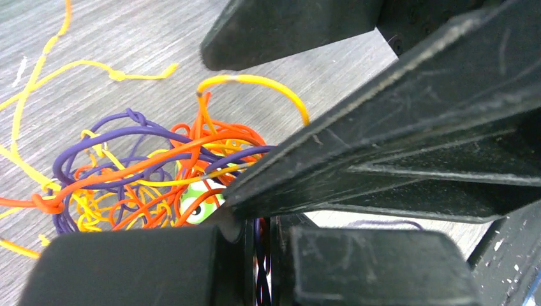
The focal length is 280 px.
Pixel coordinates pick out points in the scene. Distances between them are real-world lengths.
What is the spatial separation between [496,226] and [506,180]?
0.289 metres

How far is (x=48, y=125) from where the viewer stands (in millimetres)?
205

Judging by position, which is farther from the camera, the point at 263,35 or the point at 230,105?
the point at 230,105

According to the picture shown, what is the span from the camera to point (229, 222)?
0.086m

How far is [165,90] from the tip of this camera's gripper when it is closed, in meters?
0.138

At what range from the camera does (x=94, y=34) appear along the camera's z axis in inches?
8.95

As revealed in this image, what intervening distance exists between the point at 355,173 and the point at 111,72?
0.757 feet

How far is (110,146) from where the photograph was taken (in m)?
0.212

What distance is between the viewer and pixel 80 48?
22.2 cm

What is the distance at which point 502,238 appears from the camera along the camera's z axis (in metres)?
0.280

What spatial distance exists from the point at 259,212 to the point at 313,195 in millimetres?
19

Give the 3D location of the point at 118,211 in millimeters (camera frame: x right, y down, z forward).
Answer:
(-112, 43, 201)

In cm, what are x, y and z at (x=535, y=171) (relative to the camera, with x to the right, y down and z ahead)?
(6.2, 0.4, 6.4)

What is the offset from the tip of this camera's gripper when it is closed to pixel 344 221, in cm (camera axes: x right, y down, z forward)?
(6.9, 4.2, 9.5)

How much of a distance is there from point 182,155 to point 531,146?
0.127 m

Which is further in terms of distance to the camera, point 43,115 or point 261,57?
point 43,115

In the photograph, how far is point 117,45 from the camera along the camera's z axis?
230mm

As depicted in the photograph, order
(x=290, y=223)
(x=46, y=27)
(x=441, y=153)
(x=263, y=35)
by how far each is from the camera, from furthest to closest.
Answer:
(x=46, y=27)
(x=263, y=35)
(x=290, y=223)
(x=441, y=153)

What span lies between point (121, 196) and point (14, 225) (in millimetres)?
73

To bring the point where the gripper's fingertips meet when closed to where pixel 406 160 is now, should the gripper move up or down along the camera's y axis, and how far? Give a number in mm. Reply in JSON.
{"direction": "up", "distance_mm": 17}

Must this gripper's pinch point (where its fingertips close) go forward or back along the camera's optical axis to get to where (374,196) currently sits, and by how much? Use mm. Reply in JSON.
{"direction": "back", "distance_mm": 65}

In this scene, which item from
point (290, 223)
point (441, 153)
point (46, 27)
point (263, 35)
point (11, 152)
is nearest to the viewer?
point (441, 153)

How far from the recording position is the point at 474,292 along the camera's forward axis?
0.099 feet

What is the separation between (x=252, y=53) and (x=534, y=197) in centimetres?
10.4

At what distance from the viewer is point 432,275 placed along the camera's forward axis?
0.031 metres

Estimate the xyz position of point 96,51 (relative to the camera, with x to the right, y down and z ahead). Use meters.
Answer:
(-0.143, -0.084, 0.225)

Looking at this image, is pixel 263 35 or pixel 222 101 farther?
pixel 222 101
